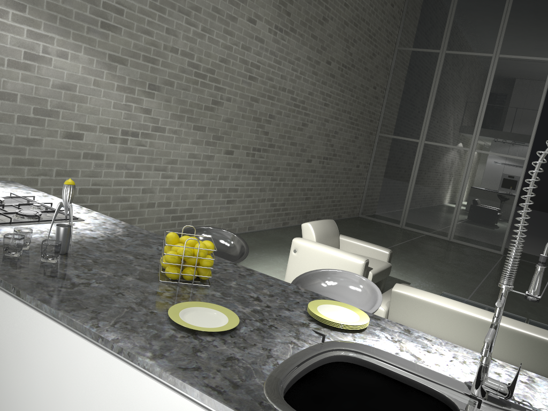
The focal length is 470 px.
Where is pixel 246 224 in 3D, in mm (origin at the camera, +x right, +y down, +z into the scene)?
(-424, 292, 7294)

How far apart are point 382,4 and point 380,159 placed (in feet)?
11.0

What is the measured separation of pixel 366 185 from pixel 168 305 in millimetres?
10148

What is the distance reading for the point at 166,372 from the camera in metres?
1.12

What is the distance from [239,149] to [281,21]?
1.95 meters

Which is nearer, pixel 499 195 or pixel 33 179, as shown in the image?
pixel 33 179

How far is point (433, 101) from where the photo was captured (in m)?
10.4

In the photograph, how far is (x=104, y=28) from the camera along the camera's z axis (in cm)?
441

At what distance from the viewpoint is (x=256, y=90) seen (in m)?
6.68

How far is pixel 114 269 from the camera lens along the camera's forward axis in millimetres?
1732

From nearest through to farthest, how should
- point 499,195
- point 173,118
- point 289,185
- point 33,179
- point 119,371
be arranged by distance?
point 119,371 → point 33,179 → point 173,118 → point 289,185 → point 499,195

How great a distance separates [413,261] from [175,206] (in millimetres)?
3974

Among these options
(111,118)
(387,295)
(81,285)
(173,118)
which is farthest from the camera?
(173,118)

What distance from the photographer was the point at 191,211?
6.11 m

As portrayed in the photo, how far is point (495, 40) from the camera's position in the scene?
980cm

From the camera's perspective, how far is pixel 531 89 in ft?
31.1

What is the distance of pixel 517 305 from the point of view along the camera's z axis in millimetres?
6102

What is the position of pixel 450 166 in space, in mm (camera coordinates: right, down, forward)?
(3839, -845, 10333)

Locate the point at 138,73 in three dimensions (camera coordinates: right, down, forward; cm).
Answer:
(-139, -135, 487)

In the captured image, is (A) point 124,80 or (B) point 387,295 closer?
(B) point 387,295

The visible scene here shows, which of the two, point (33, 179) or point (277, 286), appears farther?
point (33, 179)

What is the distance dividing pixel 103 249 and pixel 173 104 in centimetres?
372

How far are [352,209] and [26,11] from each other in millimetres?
8321
